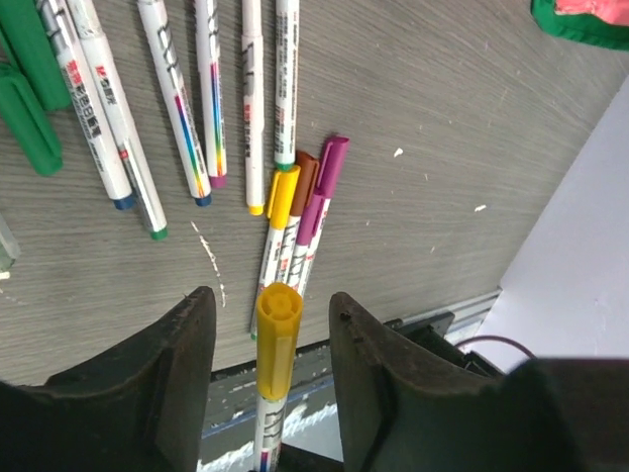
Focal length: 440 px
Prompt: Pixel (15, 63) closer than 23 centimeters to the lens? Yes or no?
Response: Yes.

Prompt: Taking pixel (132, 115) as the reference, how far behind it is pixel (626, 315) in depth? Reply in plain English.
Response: Taking pixel (132, 115) as the reference, pixel (626, 315) is farther away by 52.3 centimeters.

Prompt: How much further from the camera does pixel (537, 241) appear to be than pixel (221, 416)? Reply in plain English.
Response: The depth gap between pixel (221, 416) and the farther pixel (537, 241) is 41.5 centimeters.

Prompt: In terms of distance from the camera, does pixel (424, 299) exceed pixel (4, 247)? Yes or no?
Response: Yes.

